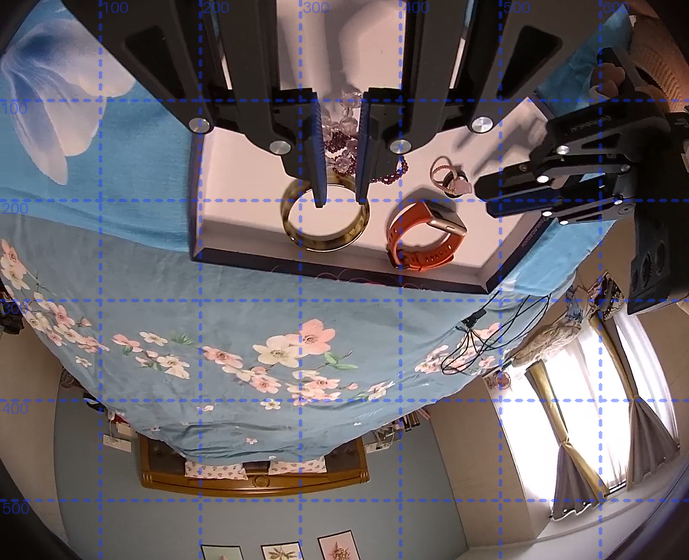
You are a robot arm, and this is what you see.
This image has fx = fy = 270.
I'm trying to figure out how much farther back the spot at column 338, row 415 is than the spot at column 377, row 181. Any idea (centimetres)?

61.5cm

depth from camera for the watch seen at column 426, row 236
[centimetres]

22.6cm

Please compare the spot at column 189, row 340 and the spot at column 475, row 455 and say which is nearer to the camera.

the spot at column 189, row 340

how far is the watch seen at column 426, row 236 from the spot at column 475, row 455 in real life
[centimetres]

270.7cm

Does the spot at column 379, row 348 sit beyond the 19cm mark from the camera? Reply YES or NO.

YES

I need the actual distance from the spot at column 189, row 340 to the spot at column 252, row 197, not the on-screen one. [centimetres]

37.1cm

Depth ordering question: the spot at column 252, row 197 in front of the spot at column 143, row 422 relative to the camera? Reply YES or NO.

YES

